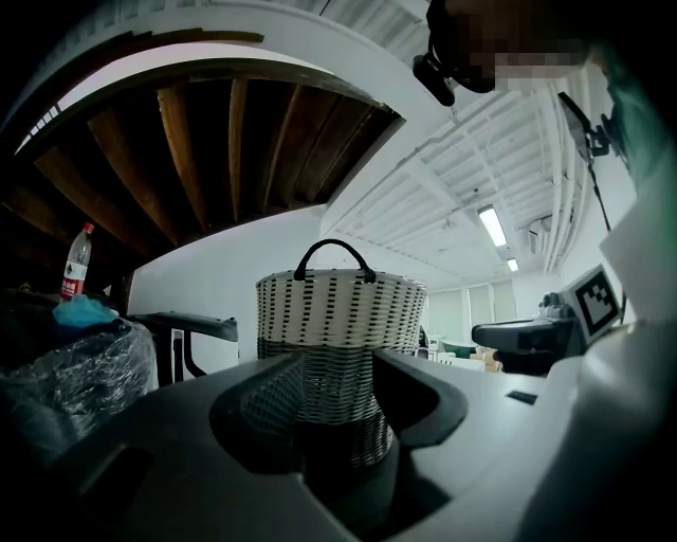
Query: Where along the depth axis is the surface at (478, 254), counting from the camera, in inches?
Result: 114.1
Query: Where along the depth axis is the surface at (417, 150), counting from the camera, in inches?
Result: 38.1
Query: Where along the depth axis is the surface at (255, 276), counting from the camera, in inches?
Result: 54.0
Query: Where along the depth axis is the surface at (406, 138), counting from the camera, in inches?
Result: 35.1
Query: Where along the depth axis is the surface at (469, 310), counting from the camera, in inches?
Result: 176.8
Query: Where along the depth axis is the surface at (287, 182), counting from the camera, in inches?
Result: 50.0
